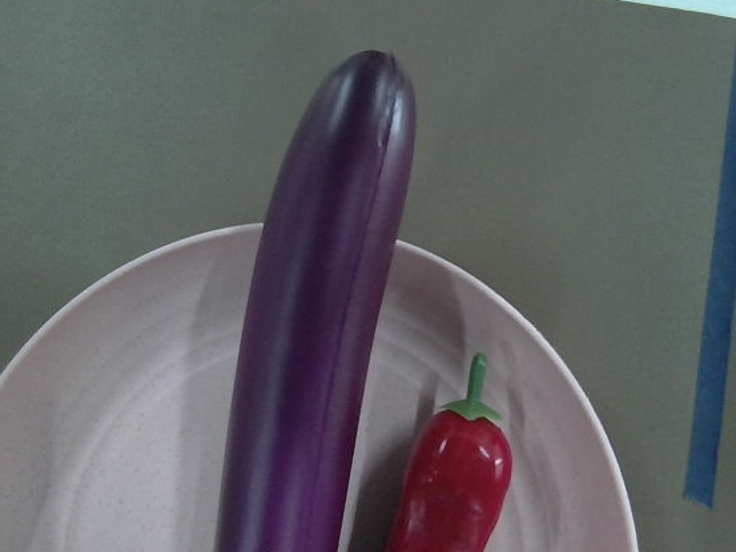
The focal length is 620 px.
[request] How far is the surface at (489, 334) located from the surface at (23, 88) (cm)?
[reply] 22.7 cm
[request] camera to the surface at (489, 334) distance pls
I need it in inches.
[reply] 8.2 in
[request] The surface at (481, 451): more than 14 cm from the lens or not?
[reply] Yes
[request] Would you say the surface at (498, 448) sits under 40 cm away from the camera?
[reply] Yes
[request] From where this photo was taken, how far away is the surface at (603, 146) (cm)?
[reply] 24.0 cm
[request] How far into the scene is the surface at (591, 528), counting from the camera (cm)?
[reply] 19.1 cm
